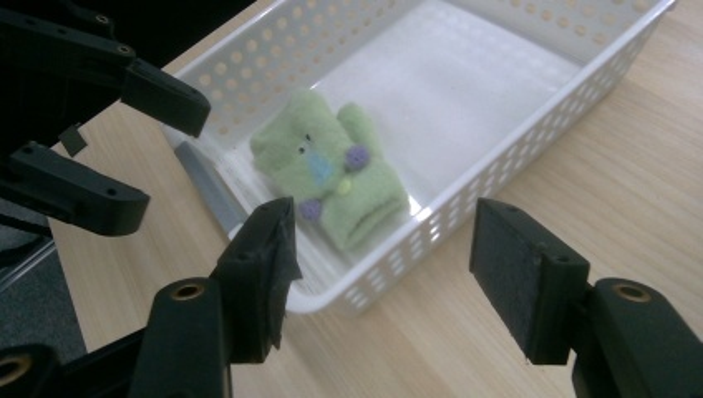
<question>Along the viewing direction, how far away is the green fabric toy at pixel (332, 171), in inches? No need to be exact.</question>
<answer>That's 9 in.</answer>
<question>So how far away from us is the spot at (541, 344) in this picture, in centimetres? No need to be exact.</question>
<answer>Estimated at 7 cm.</answer>
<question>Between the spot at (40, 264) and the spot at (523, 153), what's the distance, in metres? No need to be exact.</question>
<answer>I get 1.52 m.</answer>
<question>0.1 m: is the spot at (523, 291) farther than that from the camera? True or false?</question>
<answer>false</answer>
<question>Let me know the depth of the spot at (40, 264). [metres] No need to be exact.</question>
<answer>It's about 1.19 m away.</answer>
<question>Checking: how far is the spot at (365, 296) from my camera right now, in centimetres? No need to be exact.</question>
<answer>Roughly 21 cm from the viewpoint.</answer>
